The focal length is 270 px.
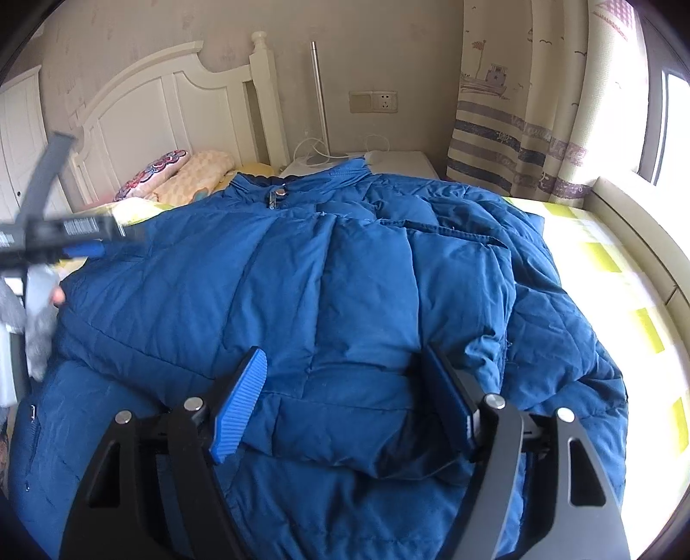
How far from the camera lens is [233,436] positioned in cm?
7.0

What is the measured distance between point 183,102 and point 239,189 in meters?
0.937

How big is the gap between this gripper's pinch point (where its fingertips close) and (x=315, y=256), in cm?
5.5

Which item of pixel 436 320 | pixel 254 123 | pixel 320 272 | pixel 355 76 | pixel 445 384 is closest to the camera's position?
pixel 445 384

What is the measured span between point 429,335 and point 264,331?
0.073 metres

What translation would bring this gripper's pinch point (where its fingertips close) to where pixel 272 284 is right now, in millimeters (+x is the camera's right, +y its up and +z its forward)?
(-37, 37, 2)

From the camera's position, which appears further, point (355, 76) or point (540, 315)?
point (355, 76)

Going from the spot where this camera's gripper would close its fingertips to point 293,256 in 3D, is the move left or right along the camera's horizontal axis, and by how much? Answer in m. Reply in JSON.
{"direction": "left", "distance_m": 0.029}

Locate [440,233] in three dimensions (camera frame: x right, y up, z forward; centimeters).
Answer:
(5.7, 3.0, 15.1)

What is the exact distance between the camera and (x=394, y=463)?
8.4 centimetres

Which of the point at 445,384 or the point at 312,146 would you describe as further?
the point at 312,146

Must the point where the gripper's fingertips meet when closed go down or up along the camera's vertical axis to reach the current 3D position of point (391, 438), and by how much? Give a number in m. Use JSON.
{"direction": "down", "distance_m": 0.022}

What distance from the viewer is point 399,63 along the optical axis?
2.230 feet

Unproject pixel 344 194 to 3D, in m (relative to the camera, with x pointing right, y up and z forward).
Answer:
(0.000, 0.094, 0.268)

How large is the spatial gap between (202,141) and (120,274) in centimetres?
102.4

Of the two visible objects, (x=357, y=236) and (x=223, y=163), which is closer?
(x=357, y=236)

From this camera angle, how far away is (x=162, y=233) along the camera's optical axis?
0.199 meters

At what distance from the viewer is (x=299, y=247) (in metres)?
0.147

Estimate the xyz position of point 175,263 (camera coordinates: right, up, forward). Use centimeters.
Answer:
(-11.4, 1.4, 15.4)

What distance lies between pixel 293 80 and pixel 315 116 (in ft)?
0.573

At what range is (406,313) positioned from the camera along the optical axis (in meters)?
0.113

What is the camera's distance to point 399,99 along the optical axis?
0.780 metres

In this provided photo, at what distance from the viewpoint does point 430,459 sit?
0.081m

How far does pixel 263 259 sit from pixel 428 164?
81.7 cm

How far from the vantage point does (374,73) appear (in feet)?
2.362

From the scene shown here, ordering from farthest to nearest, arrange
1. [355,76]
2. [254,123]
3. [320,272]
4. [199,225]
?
[254,123] → [355,76] → [199,225] → [320,272]

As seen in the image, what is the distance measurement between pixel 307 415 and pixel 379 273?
0.072 m
